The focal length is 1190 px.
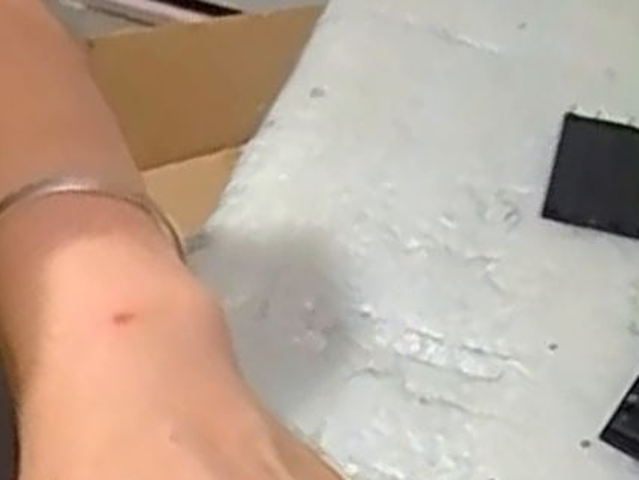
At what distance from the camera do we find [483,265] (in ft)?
1.241

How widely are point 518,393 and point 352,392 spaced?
0.159ft

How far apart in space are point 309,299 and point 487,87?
0.424ft

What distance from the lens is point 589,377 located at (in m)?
0.347

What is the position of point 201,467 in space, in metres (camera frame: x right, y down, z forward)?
(-0.023, 0.045, 0.239)

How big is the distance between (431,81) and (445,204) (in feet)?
0.220

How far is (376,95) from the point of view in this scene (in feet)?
1.422

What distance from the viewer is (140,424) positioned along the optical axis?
245 mm

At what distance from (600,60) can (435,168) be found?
103mm

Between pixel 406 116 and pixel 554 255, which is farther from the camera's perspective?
pixel 406 116

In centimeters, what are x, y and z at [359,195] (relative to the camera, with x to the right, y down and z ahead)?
(1.3, -1.5, 39.4)

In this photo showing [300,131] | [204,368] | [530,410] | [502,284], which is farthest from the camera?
[300,131]

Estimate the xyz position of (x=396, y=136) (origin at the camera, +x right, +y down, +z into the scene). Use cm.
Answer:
(2.7, -3.6, 42.0)

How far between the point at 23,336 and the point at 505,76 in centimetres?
24.1

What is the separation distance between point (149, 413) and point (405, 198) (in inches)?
6.70

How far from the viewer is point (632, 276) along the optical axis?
0.376 metres

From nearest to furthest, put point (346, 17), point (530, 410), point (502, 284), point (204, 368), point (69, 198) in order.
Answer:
1. point (204, 368)
2. point (69, 198)
3. point (530, 410)
4. point (502, 284)
5. point (346, 17)

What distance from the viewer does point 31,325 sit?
0.867 ft

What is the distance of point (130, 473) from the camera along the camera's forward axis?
0.780 feet

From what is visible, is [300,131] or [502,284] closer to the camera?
[502,284]

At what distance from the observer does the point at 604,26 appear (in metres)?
0.476

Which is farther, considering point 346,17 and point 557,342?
point 346,17

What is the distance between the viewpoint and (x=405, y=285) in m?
0.369
